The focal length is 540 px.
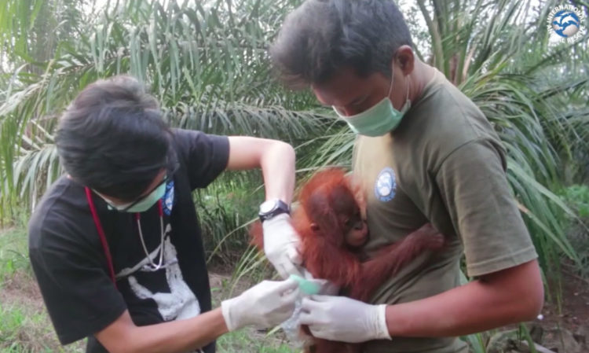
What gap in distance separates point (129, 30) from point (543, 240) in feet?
8.49

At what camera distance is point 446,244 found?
3.93 feet

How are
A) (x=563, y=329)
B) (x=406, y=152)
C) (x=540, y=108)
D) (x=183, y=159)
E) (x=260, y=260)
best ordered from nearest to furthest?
1. (x=406, y=152)
2. (x=183, y=159)
3. (x=260, y=260)
4. (x=540, y=108)
5. (x=563, y=329)

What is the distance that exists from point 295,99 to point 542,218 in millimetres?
2029

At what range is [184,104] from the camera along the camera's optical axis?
389 cm

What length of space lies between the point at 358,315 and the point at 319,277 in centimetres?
23

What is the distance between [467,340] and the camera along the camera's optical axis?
7.15 ft

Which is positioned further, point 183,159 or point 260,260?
point 260,260

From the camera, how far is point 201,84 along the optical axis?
3418 mm

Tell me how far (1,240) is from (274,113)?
3.90 metres

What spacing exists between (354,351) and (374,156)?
49cm

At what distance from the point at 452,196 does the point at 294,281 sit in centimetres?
55

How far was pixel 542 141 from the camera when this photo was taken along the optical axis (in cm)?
273

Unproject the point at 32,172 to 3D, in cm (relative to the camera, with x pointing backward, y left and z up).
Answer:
(-357, 173, 3)

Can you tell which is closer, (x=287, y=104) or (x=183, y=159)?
(x=183, y=159)

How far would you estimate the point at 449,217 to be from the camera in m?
1.10

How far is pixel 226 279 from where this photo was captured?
15.4 feet

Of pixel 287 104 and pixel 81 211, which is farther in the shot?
pixel 287 104

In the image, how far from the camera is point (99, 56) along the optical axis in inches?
122

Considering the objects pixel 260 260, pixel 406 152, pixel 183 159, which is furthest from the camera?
pixel 260 260

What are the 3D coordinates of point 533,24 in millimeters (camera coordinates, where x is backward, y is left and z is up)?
(-3131, -1386, 878)

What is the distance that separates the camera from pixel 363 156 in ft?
4.51

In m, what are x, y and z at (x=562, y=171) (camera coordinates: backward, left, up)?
(-3.68, -1.83, 0.03)
